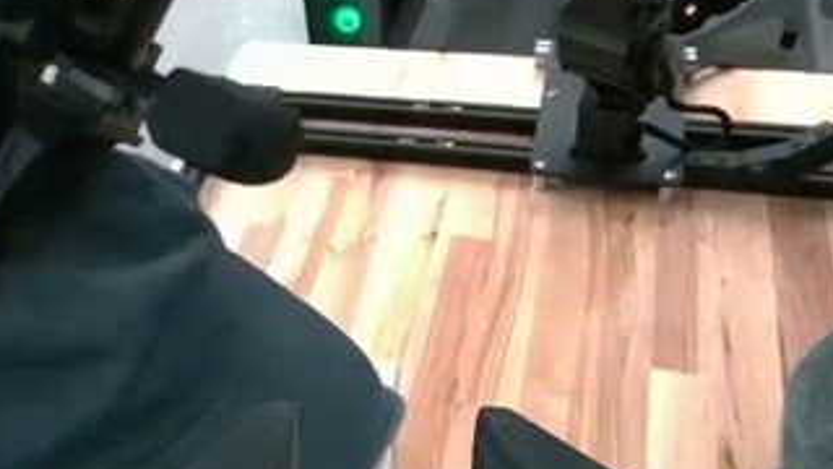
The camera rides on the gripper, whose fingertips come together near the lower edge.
1. Would moving the gripper 49 cm in its pointing direction leave it still before the hat seen at (87,334)? True or false?
false
2. I'm aiming for the hat seen at (87,334): left or right from here?
left
